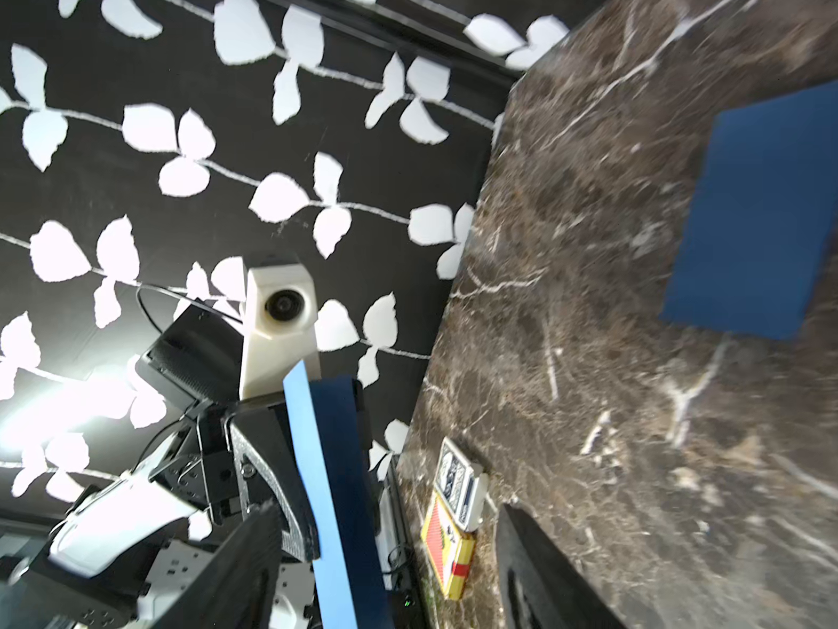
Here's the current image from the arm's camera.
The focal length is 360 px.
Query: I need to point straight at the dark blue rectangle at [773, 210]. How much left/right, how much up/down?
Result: 204 mm right, 51 mm up
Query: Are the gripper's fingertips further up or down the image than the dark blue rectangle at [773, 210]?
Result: down
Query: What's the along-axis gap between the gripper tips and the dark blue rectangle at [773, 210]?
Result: 131 mm
